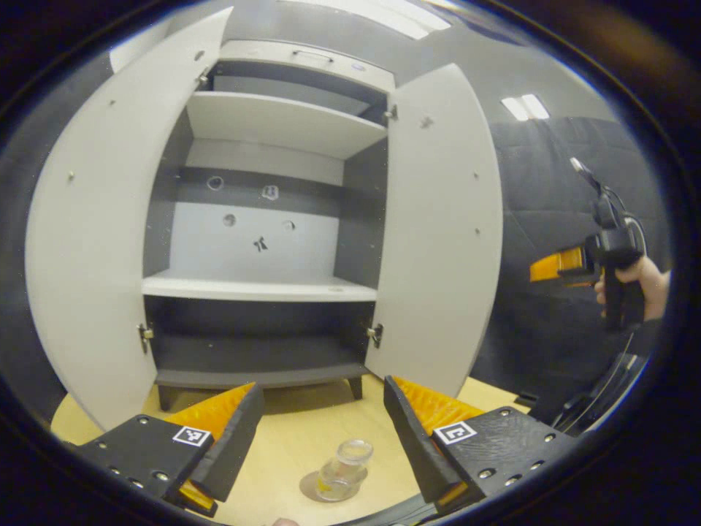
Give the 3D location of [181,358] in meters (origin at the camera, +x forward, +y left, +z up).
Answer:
(0.385, 0.374, -0.249)

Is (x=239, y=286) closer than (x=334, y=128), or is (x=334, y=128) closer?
(x=239, y=286)

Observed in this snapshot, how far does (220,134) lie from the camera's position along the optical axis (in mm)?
503

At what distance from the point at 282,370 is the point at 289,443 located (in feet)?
0.66

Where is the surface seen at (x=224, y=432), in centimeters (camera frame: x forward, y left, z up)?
(6.7, 5.3, -8.8)

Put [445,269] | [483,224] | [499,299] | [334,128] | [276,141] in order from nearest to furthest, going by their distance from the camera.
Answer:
1. [483,224]
2. [445,269]
3. [334,128]
4. [276,141]
5. [499,299]

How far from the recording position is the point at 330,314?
730 millimetres

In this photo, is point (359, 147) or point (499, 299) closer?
point (359, 147)

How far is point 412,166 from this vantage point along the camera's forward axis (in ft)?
1.44

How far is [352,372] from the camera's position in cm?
48.4

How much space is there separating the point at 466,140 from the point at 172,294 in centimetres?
58.5

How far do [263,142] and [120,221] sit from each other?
1.780 ft

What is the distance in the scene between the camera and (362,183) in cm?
62.0

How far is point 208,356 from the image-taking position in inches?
17.04

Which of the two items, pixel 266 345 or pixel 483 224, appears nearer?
pixel 483 224

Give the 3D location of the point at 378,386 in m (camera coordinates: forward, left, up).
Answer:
(0.618, -0.099, -0.421)

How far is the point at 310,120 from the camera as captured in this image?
0.47 meters

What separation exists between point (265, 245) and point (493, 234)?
575mm

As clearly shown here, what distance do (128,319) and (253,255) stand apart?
17.17 inches

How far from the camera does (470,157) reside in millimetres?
310

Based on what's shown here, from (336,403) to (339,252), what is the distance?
501 millimetres

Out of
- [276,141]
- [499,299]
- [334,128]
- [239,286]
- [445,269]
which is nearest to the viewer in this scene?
[445,269]

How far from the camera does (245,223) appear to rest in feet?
2.00
